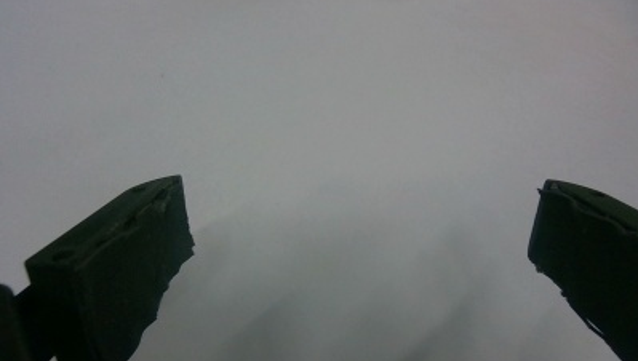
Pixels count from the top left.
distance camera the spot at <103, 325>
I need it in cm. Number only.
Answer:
6.0
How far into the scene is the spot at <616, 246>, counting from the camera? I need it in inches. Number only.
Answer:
2.6
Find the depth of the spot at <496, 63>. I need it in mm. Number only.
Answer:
228
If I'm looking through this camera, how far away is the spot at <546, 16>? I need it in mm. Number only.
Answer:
278
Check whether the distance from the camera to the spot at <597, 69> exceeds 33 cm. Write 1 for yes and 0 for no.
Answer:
0
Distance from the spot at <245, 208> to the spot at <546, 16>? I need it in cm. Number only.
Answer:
29.4
